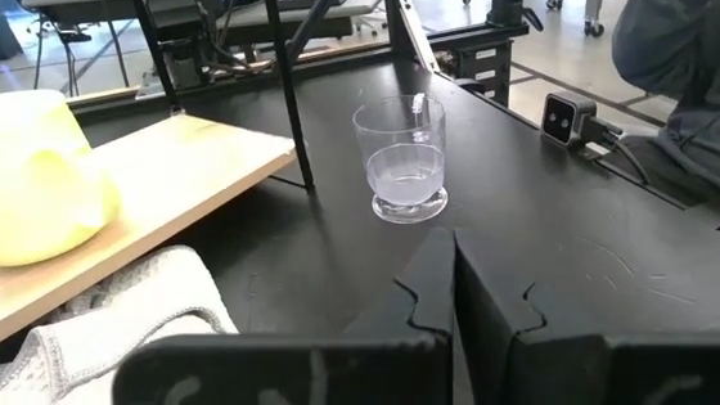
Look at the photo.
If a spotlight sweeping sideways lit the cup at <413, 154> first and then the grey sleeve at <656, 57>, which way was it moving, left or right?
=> Right.
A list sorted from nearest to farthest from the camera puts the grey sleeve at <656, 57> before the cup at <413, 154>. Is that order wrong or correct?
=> Wrong.
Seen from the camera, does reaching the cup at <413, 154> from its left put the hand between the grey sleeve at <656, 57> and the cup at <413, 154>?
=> No.
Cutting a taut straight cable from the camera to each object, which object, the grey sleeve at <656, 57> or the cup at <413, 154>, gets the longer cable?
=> The grey sleeve.
